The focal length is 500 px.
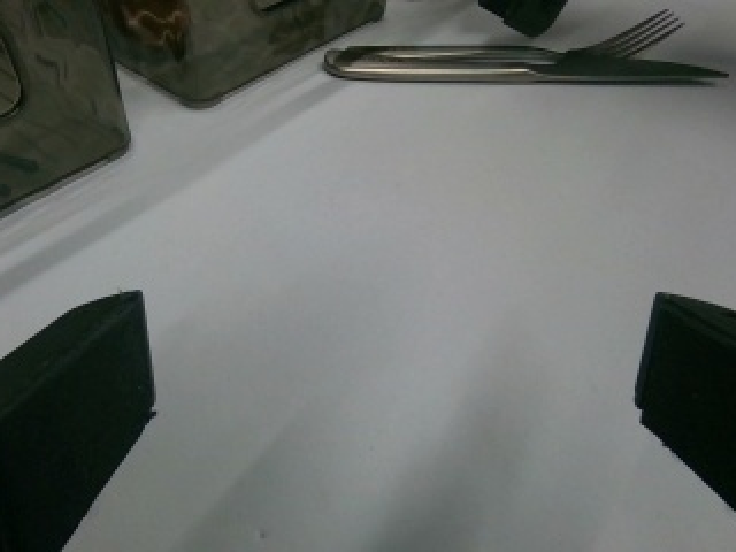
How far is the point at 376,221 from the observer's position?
18.9cm

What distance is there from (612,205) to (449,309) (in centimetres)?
9.9

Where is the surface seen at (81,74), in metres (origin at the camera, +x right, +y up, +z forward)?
(-0.095, 0.067, 0.161)

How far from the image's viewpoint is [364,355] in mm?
152

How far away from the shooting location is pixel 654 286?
0.617 feet

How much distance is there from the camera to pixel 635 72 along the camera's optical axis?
282 mm

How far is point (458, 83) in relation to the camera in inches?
10.31

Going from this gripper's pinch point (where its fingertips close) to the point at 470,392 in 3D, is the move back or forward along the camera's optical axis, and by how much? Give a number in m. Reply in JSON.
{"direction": "forward", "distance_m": 0.035}

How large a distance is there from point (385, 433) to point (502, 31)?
0.892 ft

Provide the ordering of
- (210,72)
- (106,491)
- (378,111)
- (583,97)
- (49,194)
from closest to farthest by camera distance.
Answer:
1. (106,491)
2. (49,194)
3. (210,72)
4. (378,111)
5. (583,97)

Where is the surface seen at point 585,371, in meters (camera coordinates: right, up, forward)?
(0.068, -0.030, 0.160)

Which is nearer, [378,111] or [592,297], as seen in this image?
[592,297]

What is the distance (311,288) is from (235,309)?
1.01 inches

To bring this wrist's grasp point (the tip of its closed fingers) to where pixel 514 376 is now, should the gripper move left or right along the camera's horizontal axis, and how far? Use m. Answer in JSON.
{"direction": "right", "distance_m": 0.039}

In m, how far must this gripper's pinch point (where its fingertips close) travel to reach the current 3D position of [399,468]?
0.047

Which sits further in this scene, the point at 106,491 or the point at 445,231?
the point at 445,231

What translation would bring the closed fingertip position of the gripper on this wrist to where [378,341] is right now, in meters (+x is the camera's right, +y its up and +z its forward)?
(-0.002, -0.013, 0.042)

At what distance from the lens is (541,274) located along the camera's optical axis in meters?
0.183

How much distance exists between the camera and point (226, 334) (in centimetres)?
14.9

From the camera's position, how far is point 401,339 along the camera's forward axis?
15.7 cm

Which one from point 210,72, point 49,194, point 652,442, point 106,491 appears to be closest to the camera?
point 106,491

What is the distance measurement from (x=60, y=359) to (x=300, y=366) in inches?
3.45

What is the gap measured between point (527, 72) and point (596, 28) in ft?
0.340

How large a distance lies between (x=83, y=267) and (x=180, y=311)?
3.6 cm

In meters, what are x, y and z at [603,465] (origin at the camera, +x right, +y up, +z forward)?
(0.065, -0.053, 0.140)

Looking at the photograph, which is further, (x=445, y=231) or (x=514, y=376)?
(x=445, y=231)

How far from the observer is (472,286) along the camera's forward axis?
17.5cm
